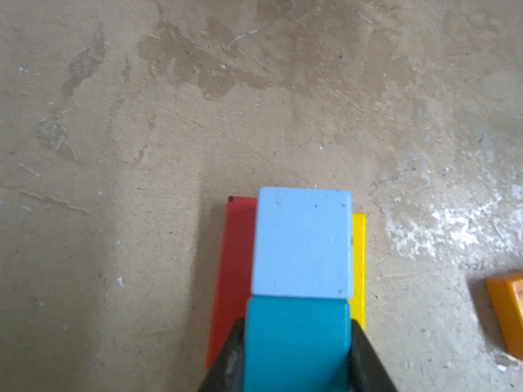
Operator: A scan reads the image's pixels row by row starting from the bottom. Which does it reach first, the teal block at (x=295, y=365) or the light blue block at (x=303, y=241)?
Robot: the teal block
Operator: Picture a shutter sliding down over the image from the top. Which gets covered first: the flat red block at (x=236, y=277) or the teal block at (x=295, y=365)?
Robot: the flat red block
